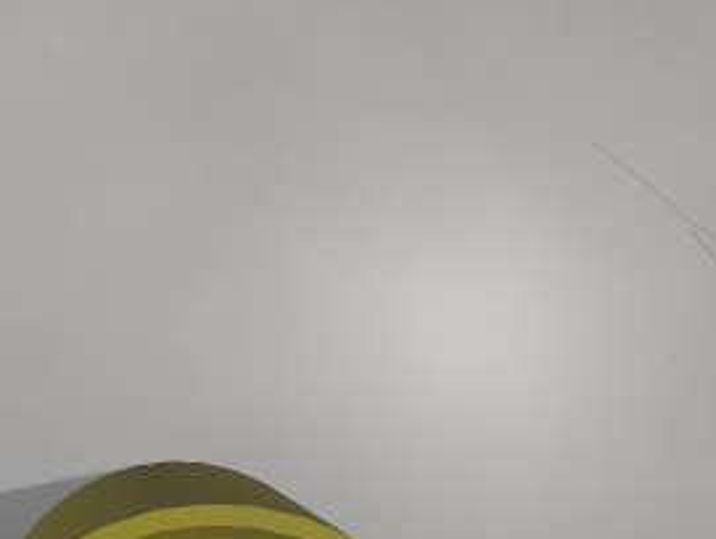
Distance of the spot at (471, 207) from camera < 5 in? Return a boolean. False
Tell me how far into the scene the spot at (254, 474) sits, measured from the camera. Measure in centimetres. Approximately 22 cm
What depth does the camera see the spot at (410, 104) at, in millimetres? Approximately 239 mm
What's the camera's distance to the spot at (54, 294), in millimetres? Approximately 212 mm
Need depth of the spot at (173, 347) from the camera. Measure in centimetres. Approximately 22 cm
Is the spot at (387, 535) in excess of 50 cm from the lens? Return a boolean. False
